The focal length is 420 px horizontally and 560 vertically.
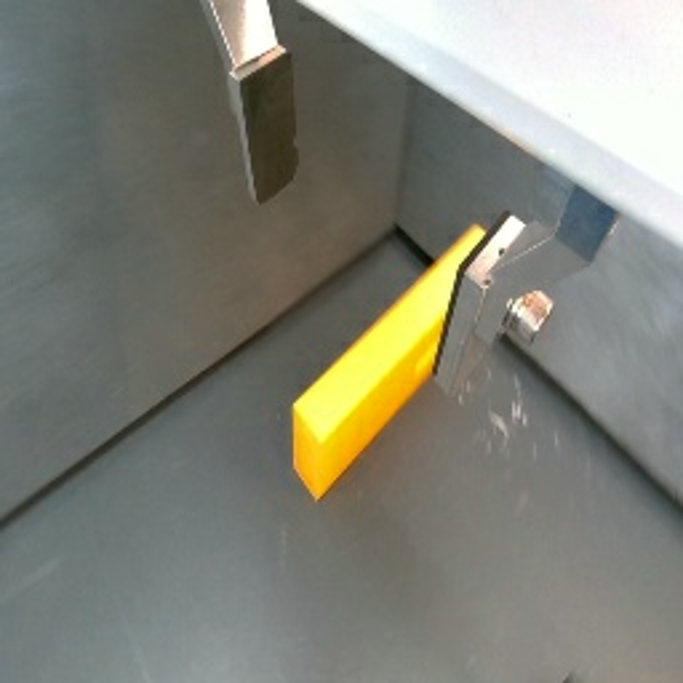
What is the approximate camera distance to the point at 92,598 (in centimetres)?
19.8

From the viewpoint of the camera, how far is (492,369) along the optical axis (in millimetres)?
276

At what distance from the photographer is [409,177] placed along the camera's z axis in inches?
12.63

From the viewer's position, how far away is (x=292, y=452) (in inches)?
9.43

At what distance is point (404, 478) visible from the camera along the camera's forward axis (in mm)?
236

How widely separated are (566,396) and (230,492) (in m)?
0.215

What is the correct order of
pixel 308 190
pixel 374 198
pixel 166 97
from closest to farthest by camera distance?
pixel 166 97 < pixel 308 190 < pixel 374 198

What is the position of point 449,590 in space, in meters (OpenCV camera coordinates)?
(0.059, 0.095, 0.209)

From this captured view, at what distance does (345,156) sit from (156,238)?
0.136 meters

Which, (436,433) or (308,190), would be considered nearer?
(436,433)

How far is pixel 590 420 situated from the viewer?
0.261 metres

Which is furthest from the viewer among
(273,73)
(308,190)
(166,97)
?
(308,190)

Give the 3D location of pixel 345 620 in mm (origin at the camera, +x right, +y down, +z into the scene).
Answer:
(6, 101, 200)

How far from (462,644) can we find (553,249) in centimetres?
16.6

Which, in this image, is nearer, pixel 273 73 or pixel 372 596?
pixel 273 73

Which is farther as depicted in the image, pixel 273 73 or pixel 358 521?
pixel 358 521

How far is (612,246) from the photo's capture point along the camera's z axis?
0.251 metres

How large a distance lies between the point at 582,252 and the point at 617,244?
20.6 cm

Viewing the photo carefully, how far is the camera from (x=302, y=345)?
276 millimetres

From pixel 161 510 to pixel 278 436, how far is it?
69mm

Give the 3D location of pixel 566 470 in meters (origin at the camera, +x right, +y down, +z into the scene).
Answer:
(0.138, 0.057, 0.244)

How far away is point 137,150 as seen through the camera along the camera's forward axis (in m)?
0.226

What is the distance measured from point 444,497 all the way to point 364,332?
9.7cm
